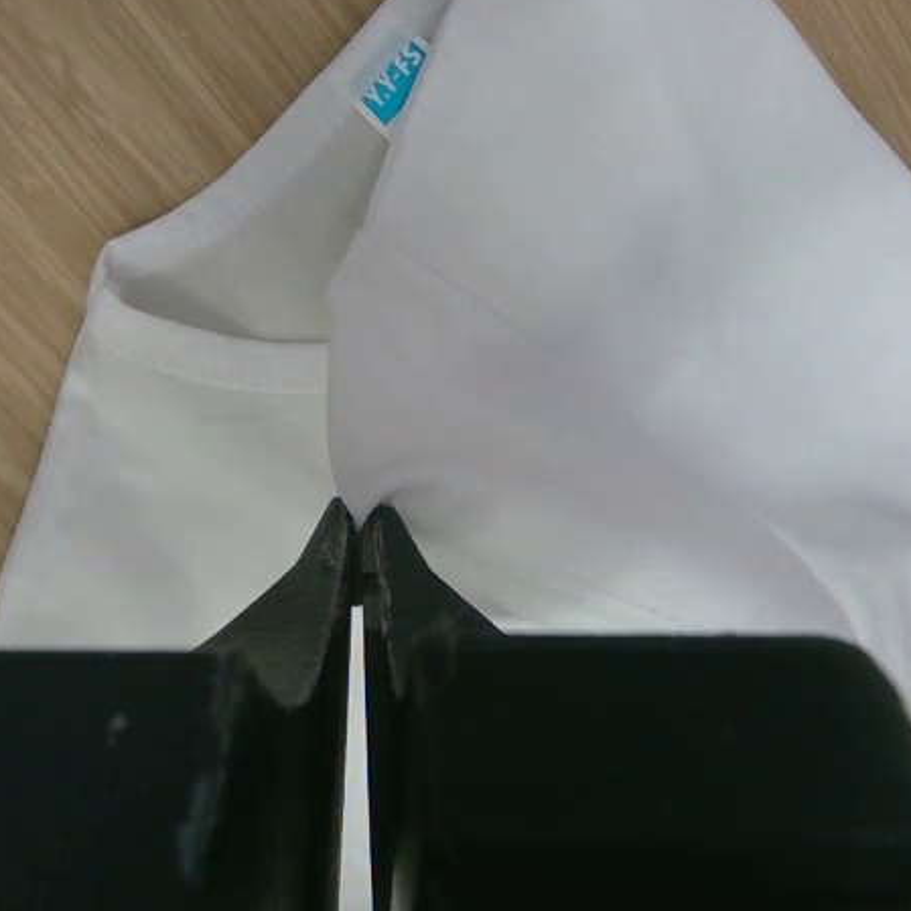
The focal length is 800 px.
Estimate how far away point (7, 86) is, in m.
0.209
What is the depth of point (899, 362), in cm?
24.5
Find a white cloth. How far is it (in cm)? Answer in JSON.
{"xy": [678, 370], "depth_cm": 24.4}
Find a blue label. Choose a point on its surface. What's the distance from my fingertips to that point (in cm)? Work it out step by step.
Where the fingertips would meet: pixel (363, 528), depth: about 14.9 cm
Blue label: pixel (386, 96), depth: about 21.5 cm
Forward = object depth - fingertip depth = 21.5 - 14.9 = 6.6 cm
Right of the fingertips: about 0.5 cm
Down from the fingertips: about -10.9 cm
Straight-line distance = sqrt(forward^2 + right^2 + down^2) = sqrt(6.6^2 + 0.5^2 + (-10.9)^2) = 12.8 cm
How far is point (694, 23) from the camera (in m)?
0.216
